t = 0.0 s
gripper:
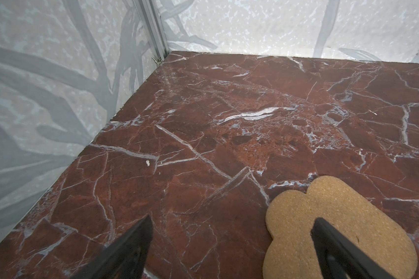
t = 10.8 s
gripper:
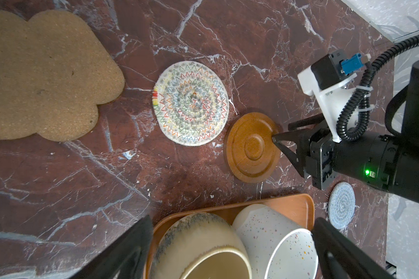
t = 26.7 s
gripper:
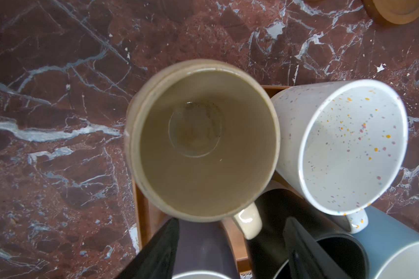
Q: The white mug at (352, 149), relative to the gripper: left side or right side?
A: To grasp the white mug at (352, 149), the jaws have to slide right.
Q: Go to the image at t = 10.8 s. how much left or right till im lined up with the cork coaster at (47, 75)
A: The arm's lateral step to align the jaws with the cork coaster at (47, 75) is 6.9 in left.
